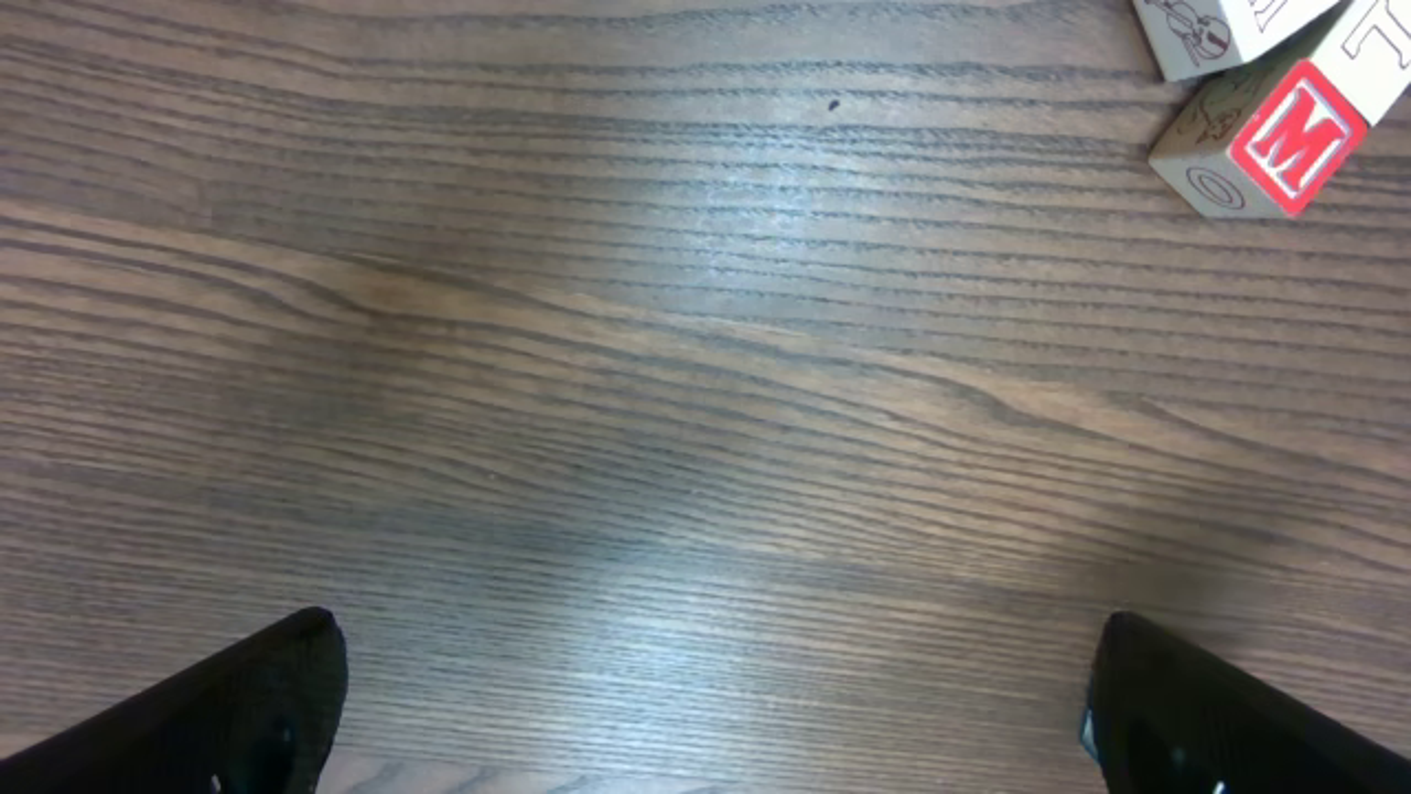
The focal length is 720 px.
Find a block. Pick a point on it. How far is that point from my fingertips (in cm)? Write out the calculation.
Where the fingertips would meet: pixel (700, 652), depth ≈ 9.5 cm
Block: pixel (1257, 144), depth ≈ 18.7 cm
Ahead = object depth - fingertip depth = 18.7 - 9.5 = 9.2 cm
Right of the fingertips ≈ 14.6 cm
Down from the fingertips ≈ -10.1 cm
Distance = sqrt(ahead^2 + right^2 + down^2) = sqrt(9.2^2 + 14.6^2 + (-10.1)^2) = 20.0 cm
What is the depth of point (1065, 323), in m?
0.23
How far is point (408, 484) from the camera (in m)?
0.21
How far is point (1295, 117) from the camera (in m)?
0.19
